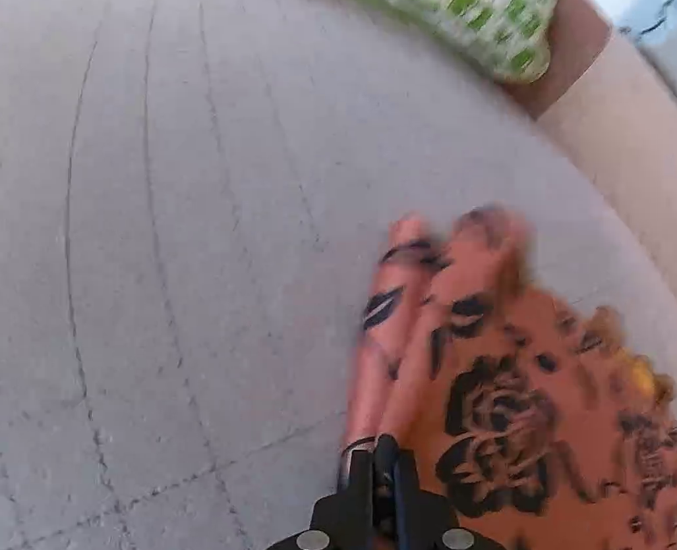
<question>What's the 3D distance the point at (663, 121) to the garment near (543, 419)?
a) 0.35 m
b) 0.60 m</question>
<answer>b)</answer>
<question>Which is closer to the camera if you compare the garment near (543, 419) and the point at (576, 190)?
a) the garment near (543, 419)
b) the point at (576, 190)</question>
<answer>a)</answer>
<question>Tell me the distance from the viewpoint to the point at (500, 286).
a) 0.18 m
b) 0.09 m</question>
<answer>a)</answer>
